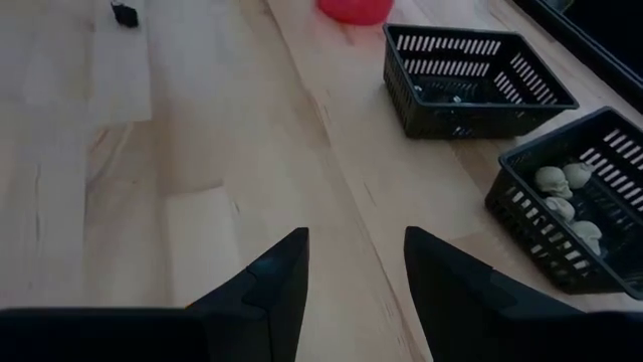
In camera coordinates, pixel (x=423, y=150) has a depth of 11.7in.
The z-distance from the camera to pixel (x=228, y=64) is 12.6in.
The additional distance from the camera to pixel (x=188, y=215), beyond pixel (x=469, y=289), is 6.3in.
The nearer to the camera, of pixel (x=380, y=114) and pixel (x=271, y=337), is pixel (x=271, y=337).
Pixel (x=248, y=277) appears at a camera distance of 2.8in.
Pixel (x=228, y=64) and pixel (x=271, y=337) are 12.1in apart.
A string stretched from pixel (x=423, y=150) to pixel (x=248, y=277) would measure 10.0in.
